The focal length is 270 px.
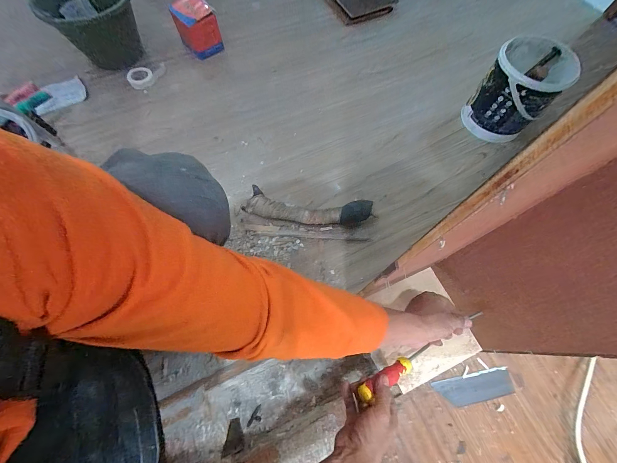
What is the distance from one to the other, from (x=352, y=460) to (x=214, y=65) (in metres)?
1.035

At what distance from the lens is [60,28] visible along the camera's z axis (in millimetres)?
740

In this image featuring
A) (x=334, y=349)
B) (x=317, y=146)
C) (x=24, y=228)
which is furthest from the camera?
(x=317, y=146)

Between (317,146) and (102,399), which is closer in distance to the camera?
(102,399)

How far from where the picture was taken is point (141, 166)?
250 mm

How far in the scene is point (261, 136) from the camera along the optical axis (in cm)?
76.2

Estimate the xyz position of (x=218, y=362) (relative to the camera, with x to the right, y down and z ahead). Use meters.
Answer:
(-0.184, 0.268, 0.554)

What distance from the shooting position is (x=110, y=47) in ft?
2.676

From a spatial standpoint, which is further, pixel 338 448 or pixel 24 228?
pixel 338 448

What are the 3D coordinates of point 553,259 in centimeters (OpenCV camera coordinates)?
(30.2, 3.5, 33.4)

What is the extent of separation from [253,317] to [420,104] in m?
0.867

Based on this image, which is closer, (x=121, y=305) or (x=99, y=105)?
(x=121, y=305)

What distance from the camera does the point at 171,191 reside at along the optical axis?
9.45 inches

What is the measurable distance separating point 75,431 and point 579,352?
0.547 meters

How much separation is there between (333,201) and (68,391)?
0.588 meters

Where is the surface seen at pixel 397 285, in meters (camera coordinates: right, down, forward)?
(0.191, 0.116, 0.578)

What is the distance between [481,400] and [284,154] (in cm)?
70.8

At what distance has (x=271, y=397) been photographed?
0.570m

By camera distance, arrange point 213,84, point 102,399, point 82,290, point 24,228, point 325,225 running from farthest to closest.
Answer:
point 213,84, point 325,225, point 102,399, point 82,290, point 24,228

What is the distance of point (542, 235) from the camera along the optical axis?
1.100ft

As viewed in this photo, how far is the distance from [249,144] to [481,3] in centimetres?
103.5

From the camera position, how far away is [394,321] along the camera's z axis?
0.391 metres

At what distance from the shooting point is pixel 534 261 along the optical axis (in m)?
0.360
